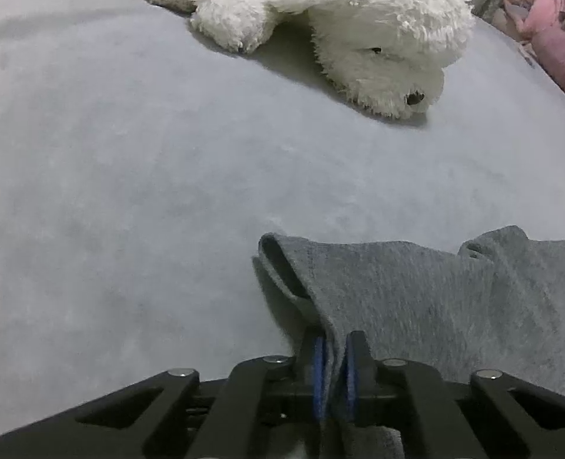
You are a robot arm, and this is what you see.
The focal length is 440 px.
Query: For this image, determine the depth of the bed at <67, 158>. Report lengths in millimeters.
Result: 173 mm
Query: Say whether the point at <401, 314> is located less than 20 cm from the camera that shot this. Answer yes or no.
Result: Yes
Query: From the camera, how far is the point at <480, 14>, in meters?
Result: 1.904 m
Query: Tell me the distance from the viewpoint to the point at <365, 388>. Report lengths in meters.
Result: 0.099 m
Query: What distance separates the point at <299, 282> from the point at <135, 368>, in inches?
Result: 2.8 in
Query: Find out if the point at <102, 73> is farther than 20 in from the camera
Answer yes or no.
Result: No
